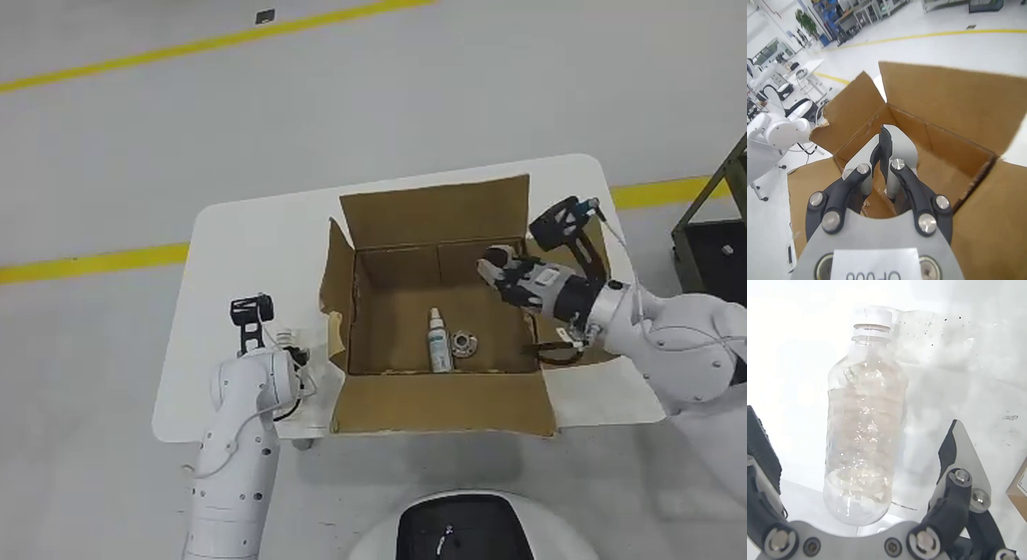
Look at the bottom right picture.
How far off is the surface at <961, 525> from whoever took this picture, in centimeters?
7.6 centimeters

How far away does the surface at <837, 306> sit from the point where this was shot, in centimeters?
17.2 centimeters

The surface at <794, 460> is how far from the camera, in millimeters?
228 millimeters

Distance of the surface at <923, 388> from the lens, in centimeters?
19.1 centimeters

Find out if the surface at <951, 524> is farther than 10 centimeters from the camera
Nope

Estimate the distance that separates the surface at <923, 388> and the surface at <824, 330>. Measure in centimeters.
11.4 centimeters

